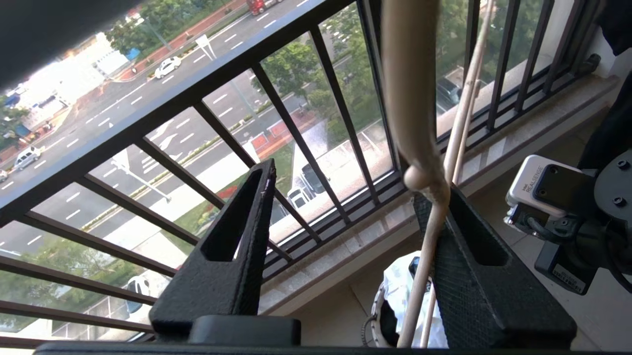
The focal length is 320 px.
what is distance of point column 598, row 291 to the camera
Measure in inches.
48.1in

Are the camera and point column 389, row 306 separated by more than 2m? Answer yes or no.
no

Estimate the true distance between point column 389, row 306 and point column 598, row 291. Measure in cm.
88.7cm

